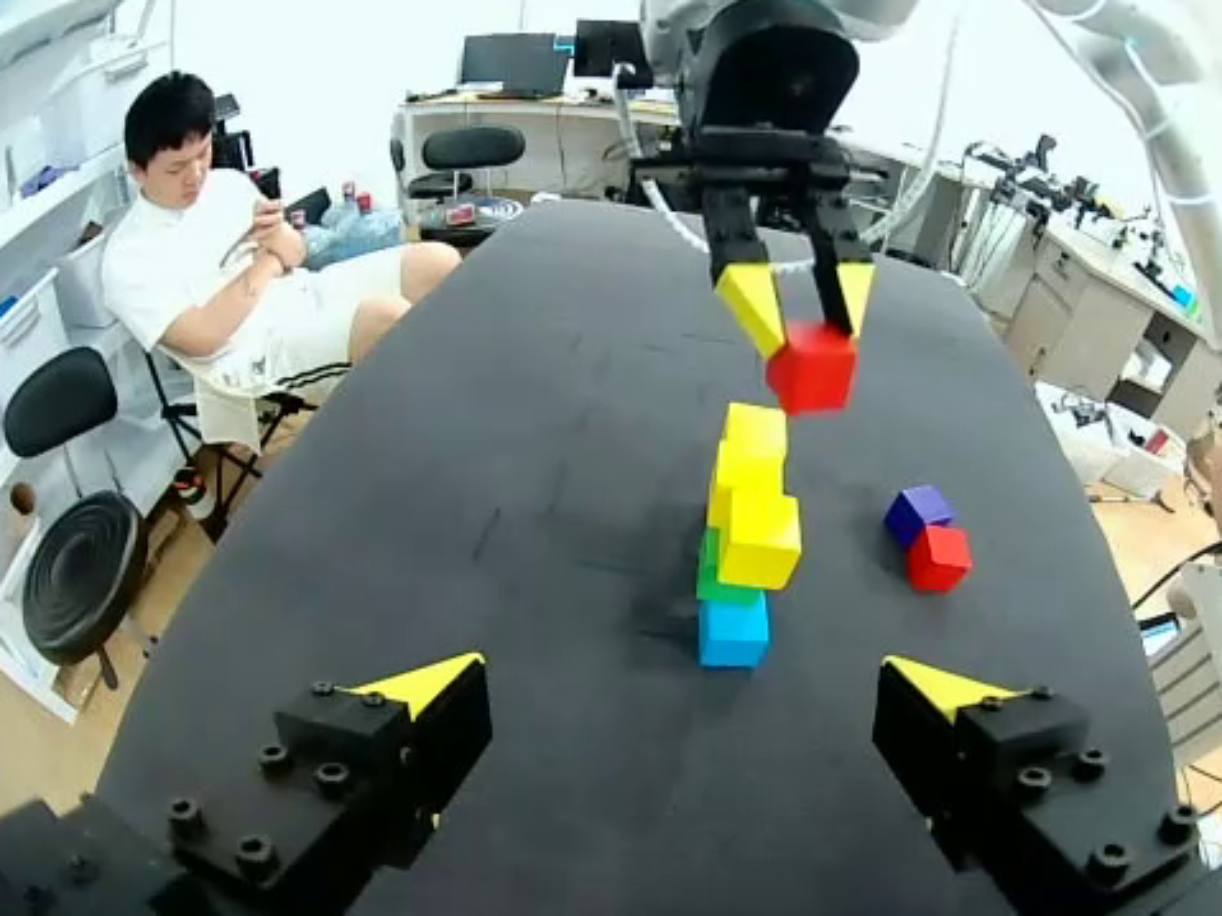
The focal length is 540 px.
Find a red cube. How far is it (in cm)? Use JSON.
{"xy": [812, 368], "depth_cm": 22.1}
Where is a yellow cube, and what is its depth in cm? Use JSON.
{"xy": [761, 547], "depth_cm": 21.7}
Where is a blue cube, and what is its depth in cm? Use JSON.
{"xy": [733, 628], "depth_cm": 25.1}
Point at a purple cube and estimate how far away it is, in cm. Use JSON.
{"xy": [919, 506], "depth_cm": 32.9}
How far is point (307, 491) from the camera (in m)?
0.30
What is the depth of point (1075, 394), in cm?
173.6
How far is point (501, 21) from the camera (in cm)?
229.7
